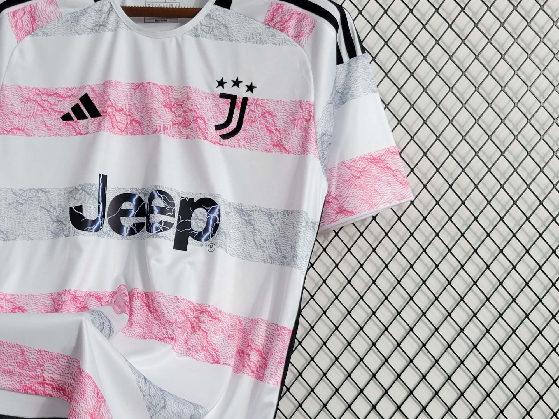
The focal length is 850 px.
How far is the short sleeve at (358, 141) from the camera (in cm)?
105.0
